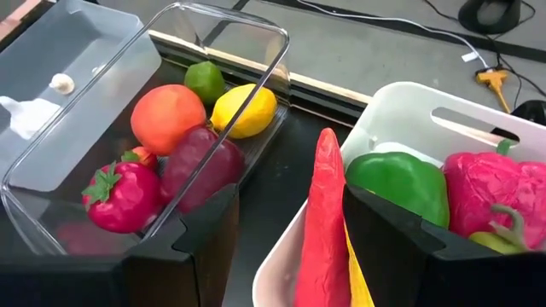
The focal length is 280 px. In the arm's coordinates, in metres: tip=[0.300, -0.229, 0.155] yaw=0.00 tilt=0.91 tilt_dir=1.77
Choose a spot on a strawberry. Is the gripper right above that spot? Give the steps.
Strawberry: at (119, 199)
Spot straight below the gripper: (318, 241)
Gap right in the picture ≈ -0.169 m
Gap up in the picture ≈ 0.047 m
Picture right, in the arm's axes = (cos(yaw), sin(yaw)) = (cos(0.00), sin(0.00)) = (1.000, 0.000)
Picture up, in the arm's axes = (-sin(yaw), cos(yaw)) = (0.000, 1.000)
Move = gap right × picture right + gap up × picture up = -0.169 × (1.000, 0.000) + 0.047 × (0.000, 1.000) = (-0.169, 0.047) m
New position = tip + move = (0.300, -0.229) + (-0.169, 0.047) = (0.131, -0.182) m
Length of the move = √((-0.169)² + 0.047²) = 0.175 m
Lined up (within 0.02 m)? 0.175 ≥ 0.02, so no
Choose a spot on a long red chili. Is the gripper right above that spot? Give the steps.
Long red chili: at (323, 223)
Spot straight below the gripper: (318, 241)
Gap right in the picture ≈ 0.005 m
Gap up in the picture ≈ 0.010 m
Picture right, in the arm's axes = (cos(yaw), sin(yaw)) = (cos(0.00), sin(0.00)) = (1.000, 0.000)
Picture up, in the arm's axes = (-sin(yaw), cos(yaw)) = (0.000, 1.000)
Move = gap right × picture right + gap up × picture up = 0.005 × (1.000, 0.000) + 0.010 × (0.000, 1.000) = (0.005, 0.010) m
New position = tip + move = (0.300, -0.229) + (0.005, 0.010) = (0.305, -0.219) m
Length of the move = √(0.005² + 0.010²) = 0.011 m
Lined up (within 0.02 m)? 0.011 < 0.02, so yes
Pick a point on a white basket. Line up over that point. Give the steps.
White basket: at (389, 108)
Spot straight below the gripper: (318, 241)
Gap right in the picture ≈ 0.064 m
Gap up in the picture ≈ 0.104 m
Picture right, in the arm's axes = (cos(yaw), sin(yaw)) = (cos(0.00), sin(0.00)) = (1.000, 0.000)
Picture up, in the arm's axes = (-sin(yaw), cos(yaw)) = (0.000, 1.000)
Move = gap right × picture right + gap up × picture up = 0.064 × (1.000, 0.000) + 0.104 × (0.000, 1.000) = (0.064, 0.104) m
New position = tip + move = (0.300, -0.229) + (0.064, 0.104) = (0.364, -0.125) m
Length of the move = √(0.064² + 0.104²) = 0.122 m
Lined up before the move (within 0.02 m)? 0.122 ≥ 0.02, so no
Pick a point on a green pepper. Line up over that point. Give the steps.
Green pepper: at (400, 184)
Spot straight below the gripper: (318, 241)
Gap right in the picture ≈ 0.057 m
Gap up in the picture ≈ 0.035 m
Picture right, in the arm's axes = (cos(yaw), sin(yaw)) = (cos(0.00), sin(0.00)) = (1.000, 0.000)
Picture up, in the arm's axes = (-sin(yaw), cos(yaw)) = (0.000, 1.000)
Move = gap right × picture right + gap up × picture up = 0.057 × (1.000, 0.000) + 0.035 × (0.000, 1.000) = (0.057, 0.035) m
New position = tip + move = (0.300, -0.229) + (0.057, 0.035) = (0.357, -0.194) m
Length of the move = √(0.057² + 0.035²) = 0.067 m
Lined up before the move (within 0.02 m)? 0.067 ≥ 0.02, so no
